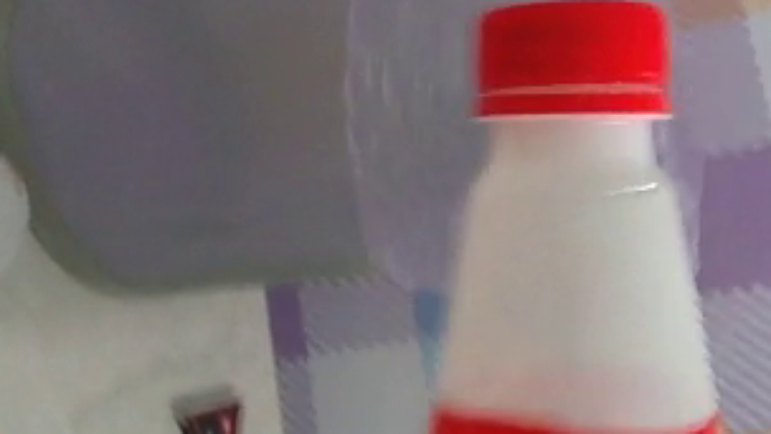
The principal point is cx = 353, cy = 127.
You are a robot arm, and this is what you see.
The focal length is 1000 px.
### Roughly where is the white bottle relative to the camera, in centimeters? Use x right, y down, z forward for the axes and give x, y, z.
(3.0, 3.5, 13.8)

